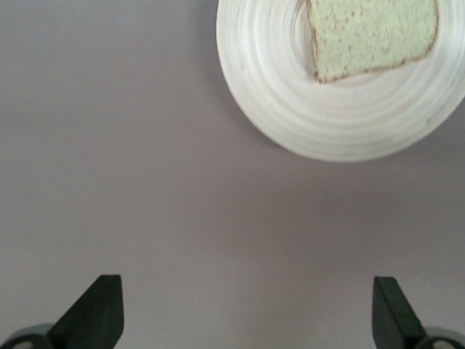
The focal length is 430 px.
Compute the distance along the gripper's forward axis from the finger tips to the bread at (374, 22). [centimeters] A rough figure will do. 33 cm
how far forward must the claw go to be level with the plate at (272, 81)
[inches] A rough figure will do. 14 in
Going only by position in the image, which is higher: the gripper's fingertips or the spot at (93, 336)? the gripper's fingertips
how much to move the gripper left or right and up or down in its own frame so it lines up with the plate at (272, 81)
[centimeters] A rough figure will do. right by 1 cm, up by 10 cm
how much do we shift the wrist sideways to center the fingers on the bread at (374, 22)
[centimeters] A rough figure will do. right by 12 cm
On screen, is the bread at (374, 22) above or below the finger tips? above
